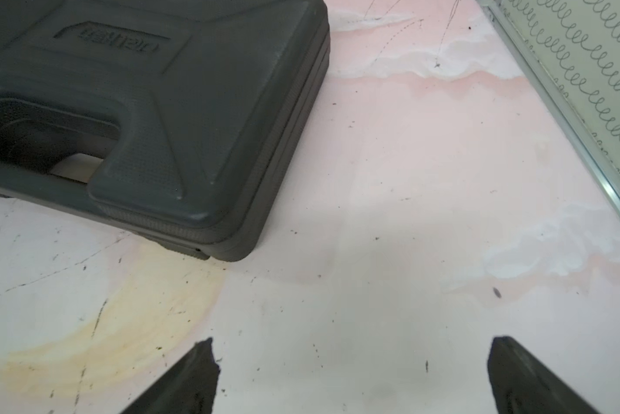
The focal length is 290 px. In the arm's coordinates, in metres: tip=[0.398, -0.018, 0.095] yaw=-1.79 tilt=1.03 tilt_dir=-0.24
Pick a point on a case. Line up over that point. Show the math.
Case: at (132, 89)
Going straight down, the gripper lands at: (345, 369)
Gap right in the picture ≈ -0.123 m
Gap up in the picture ≈ 0.121 m
Picture right, in the arm's axes = (cos(yaw), sin(yaw)) = (cos(-1.79), sin(-1.79)) = (-0.217, -0.976)
Picture up, in the arm's axes = (-sin(yaw), cos(yaw)) = (0.976, -0.217)
Move = gap right × picture right + gap up × picture up = -0.123 × (-0.217, -0.976) + 0.121 × (0.976, -0.217) = (0.145, 0.094) m
Target = tip + move = (0.398, -0.018) + (0.145, 0.094) = (0.543, 0.076) m
Length of the move = √(0.145² + 0.094²) = 0.173 m
Already lined up (within 0.02 m)? 0.173 ≥ 0.02, so no
